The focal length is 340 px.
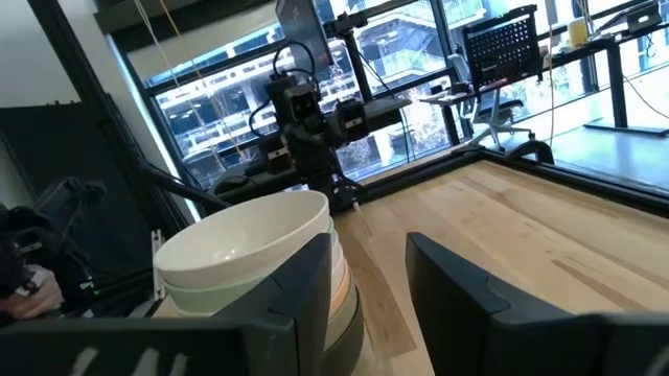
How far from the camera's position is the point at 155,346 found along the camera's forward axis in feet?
0.119

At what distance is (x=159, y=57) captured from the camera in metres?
3.201

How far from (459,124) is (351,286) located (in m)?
3.140

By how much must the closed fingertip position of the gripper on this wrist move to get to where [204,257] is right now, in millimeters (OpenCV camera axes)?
(-135, 45, 201)

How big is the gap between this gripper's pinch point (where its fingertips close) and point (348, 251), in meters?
0.484

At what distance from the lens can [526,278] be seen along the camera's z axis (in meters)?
0.382

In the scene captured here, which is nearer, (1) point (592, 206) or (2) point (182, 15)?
(1) point (592, 206)

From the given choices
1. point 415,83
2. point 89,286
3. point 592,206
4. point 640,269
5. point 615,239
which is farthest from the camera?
point 415,83

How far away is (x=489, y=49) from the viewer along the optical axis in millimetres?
2328

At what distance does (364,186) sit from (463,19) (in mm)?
3485

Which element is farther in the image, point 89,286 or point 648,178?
point 648,178

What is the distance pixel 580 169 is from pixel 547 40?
2.596 meters

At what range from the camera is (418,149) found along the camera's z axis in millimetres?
3444

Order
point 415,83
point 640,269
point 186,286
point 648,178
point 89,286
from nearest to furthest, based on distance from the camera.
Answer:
point 186,286 < point 640,269 < point 89,286 < point 648,178 < point 415,83

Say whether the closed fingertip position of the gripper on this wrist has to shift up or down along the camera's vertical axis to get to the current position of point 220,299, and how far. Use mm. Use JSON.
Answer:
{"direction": "down", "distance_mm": 55}

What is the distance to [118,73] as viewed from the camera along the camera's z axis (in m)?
2.996

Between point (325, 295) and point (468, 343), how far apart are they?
38 mm

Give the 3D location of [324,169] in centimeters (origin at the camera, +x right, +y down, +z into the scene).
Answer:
(-3.4, -4.0, 72.5)

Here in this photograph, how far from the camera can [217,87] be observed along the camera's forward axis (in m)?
3.353

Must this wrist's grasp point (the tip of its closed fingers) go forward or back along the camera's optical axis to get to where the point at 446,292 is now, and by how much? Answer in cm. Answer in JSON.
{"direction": "back", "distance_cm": 3.5}

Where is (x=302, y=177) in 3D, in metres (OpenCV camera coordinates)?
(-0.081, -0.025, 0.733)

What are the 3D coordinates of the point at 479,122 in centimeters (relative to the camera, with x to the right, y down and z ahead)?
(137.2, -65.1, 335.8)

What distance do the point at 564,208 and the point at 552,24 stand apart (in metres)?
3.364

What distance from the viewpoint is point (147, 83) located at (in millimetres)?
3248

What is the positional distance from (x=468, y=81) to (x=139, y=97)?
2.953 m

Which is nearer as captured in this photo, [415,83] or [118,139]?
[118,139]

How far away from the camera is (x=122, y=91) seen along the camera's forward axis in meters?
3.015
